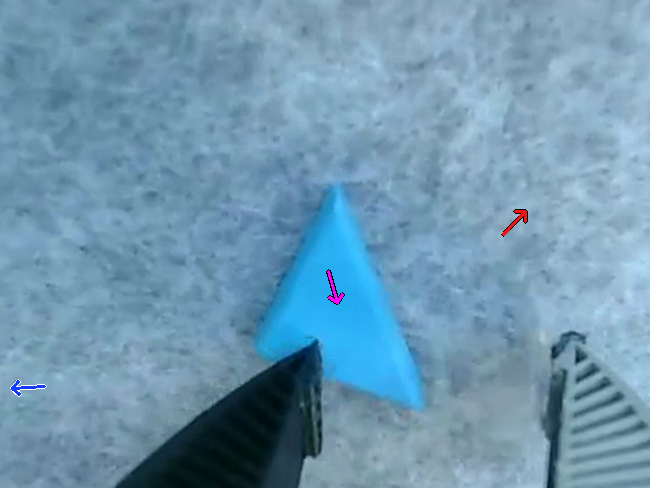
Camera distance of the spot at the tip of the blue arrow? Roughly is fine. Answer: 13 cm.
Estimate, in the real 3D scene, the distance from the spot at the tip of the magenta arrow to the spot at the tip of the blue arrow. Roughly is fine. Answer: It comes to 7 cm.
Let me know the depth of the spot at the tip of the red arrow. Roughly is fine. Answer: Roughly 12 cm.
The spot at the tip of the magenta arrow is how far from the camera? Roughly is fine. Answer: 12 cm from the camera.
